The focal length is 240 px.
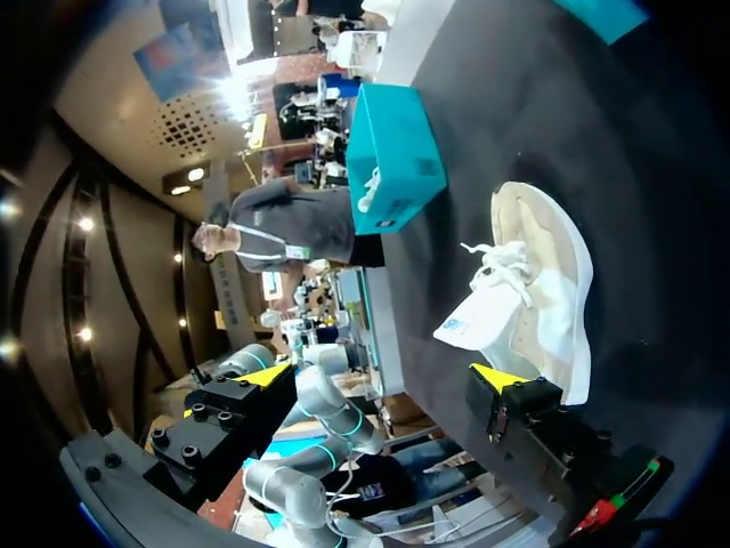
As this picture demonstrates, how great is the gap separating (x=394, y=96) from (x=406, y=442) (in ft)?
6.355

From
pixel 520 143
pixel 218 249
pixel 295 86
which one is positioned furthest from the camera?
pixel 295 86

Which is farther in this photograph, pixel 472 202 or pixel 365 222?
pixel 365 222

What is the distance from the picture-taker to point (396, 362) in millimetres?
1446

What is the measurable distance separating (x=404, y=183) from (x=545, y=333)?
0.360 meters

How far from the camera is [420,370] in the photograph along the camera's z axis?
77.1 cm

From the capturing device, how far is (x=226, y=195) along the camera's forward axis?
5.299m

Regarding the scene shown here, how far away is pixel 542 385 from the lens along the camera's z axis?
0.230 ft

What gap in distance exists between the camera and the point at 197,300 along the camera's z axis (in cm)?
552.0

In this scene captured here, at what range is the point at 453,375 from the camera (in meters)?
0.544

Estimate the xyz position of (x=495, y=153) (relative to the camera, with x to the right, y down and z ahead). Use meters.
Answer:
(0.173, -0.193, 0.297)

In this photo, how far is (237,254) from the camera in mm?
1158

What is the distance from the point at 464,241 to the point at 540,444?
16.65 inches

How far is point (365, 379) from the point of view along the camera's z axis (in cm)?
219.7

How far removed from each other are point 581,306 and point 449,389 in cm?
45.7

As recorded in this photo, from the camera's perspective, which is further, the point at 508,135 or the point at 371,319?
the point at 371,319

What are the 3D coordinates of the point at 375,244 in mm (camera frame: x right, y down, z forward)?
(-30, -193, 1282)

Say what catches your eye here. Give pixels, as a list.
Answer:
- shoe [371,191]
